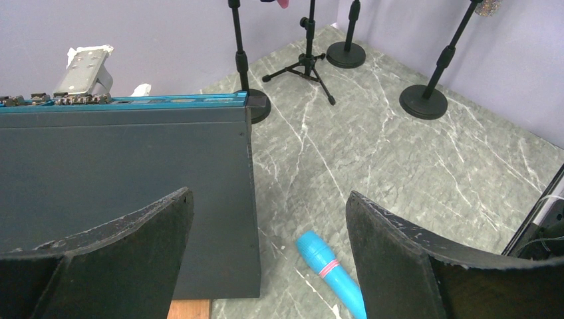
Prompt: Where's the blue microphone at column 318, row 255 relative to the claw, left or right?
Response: right

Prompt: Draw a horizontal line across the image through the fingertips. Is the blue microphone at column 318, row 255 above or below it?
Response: below

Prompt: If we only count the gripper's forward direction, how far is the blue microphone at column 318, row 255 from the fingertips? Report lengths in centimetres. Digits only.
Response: 8.6

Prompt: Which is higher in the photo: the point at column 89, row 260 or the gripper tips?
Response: the gripper tips

